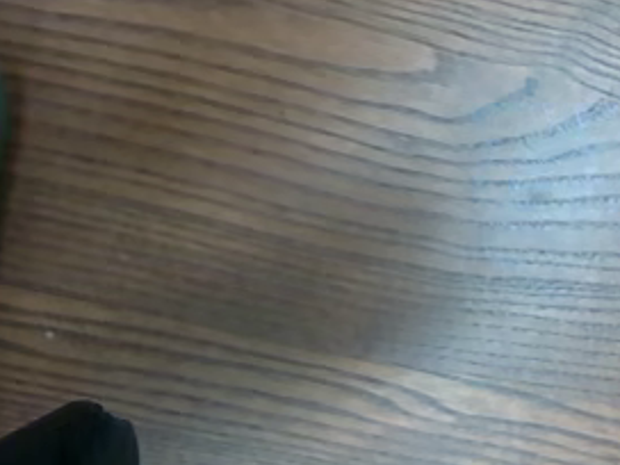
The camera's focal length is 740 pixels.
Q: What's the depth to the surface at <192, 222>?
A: 289 mm
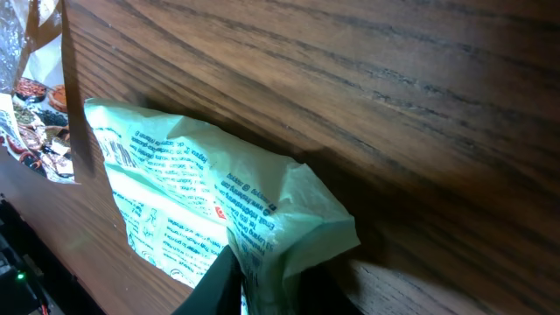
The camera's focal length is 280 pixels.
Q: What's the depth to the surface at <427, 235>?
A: 76 mm
